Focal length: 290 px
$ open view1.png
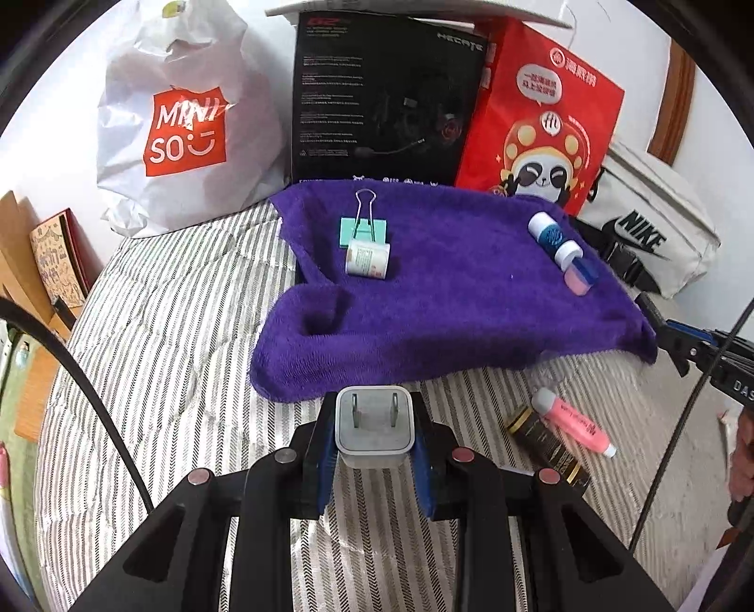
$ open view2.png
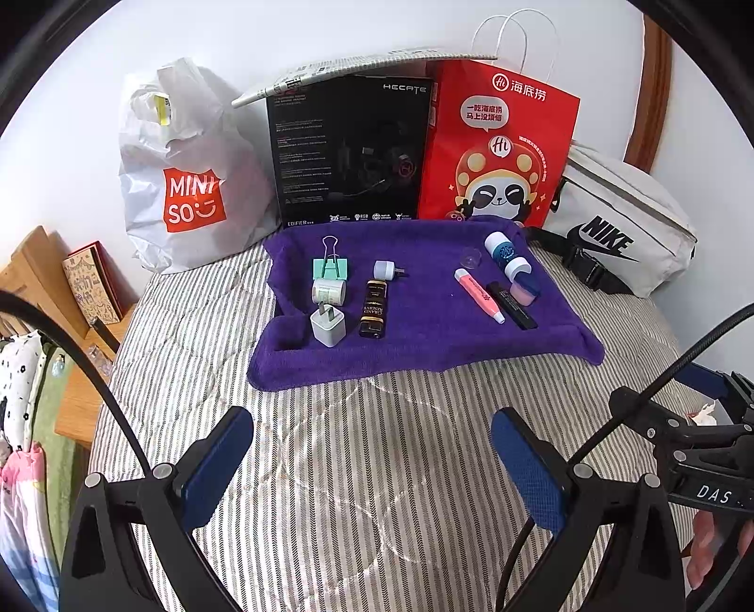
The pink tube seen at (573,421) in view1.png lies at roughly 6 inches from the camera.
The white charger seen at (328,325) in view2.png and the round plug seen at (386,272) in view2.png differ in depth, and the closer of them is the white charger.
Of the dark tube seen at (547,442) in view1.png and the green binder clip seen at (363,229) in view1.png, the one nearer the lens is the dark tube.
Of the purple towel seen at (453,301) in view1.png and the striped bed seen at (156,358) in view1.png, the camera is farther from the purple towel.
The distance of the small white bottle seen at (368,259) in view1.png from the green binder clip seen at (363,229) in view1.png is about 2 inches.
